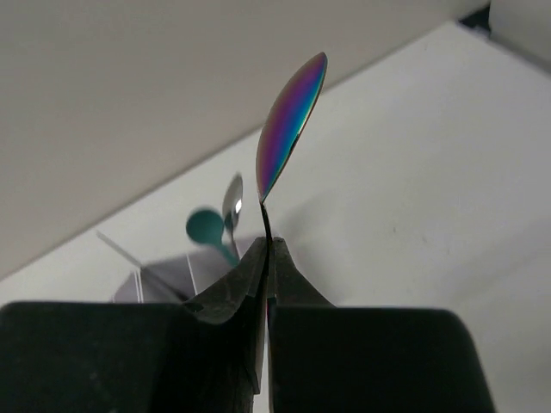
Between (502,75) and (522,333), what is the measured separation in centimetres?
35.9

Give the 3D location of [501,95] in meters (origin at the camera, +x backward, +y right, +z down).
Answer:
(-0.463, 0.303, -0.151)

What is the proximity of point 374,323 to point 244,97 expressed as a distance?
0.555 meters

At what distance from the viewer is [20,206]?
548 mm

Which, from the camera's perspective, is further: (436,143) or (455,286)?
(436,143)

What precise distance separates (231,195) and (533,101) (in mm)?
413

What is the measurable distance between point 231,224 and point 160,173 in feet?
0.984

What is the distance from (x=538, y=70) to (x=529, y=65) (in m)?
0.016

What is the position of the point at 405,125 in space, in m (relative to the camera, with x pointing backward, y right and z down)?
(-0.497, 0.181, -0.116)

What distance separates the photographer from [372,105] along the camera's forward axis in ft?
1.774

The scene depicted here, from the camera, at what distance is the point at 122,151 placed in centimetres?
54.2

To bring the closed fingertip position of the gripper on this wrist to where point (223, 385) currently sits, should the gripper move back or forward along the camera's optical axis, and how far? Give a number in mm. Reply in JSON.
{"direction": "back", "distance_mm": 92}

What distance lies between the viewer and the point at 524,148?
16.23 inches

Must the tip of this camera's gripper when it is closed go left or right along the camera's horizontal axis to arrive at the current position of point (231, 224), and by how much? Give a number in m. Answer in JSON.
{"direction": "left", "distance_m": 0.050}

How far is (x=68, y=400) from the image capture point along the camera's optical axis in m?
0.029

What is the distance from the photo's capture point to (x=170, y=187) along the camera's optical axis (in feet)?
2.026

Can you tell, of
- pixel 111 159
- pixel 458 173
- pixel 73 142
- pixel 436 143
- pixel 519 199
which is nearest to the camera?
pixel 519 199

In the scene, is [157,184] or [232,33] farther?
[157,184]

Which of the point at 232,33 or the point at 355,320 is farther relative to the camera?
the point at 232,33

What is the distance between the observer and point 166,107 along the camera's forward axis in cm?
51.4

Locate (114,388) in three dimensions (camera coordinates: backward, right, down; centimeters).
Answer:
(-2.9, -1.5, 1.6)

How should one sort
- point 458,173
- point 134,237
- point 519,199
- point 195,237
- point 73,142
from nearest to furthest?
point 195,237 → point 519,199 → point 458,173 → point 73,142 → point 134,237

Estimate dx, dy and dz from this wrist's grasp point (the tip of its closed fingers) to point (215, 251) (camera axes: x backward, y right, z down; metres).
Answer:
(-0.226, -0.069, 0.034)

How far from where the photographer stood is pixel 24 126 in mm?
458

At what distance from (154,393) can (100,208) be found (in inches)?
26.29

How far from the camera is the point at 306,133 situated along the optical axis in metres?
0.561

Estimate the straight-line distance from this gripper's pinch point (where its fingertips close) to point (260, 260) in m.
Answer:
0.035
